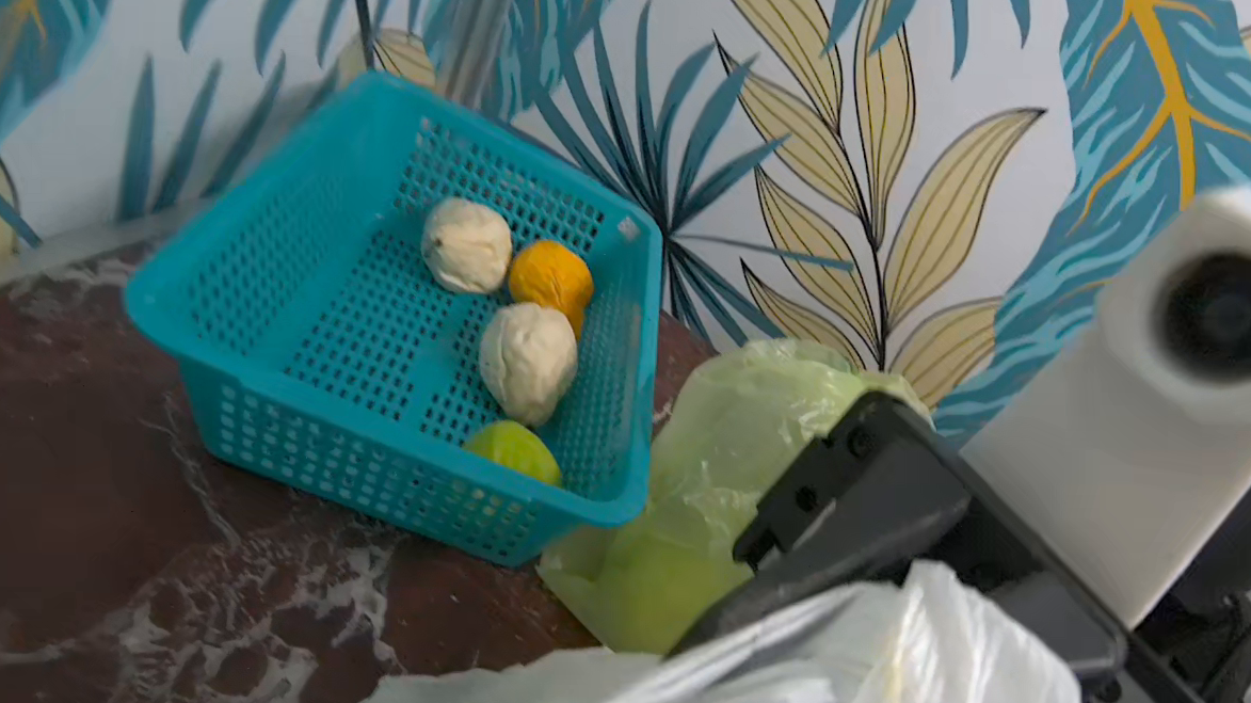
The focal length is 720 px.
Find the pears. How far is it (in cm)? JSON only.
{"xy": [529, 358], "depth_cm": 50.4}
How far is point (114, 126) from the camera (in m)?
0.465
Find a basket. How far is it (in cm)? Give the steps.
Position in the image: (339, 461)
Endpoints: (190, 224), (653, 398)
Size in pixels = sqrt((653 - 190)**2 + (398 - 224)**2) = 495 px
Physical size ~ 26.6 cm
Distance from the camera = focal length * physical size / size in pixels = 720 * 26.6 / 495 = 38.7 cm
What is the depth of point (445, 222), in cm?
55.0
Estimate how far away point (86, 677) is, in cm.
30.8
